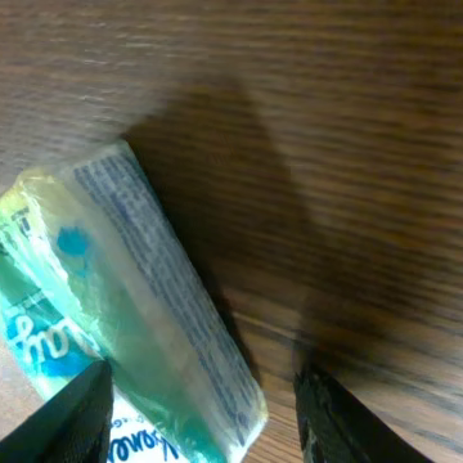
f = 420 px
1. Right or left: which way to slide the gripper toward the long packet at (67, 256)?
left
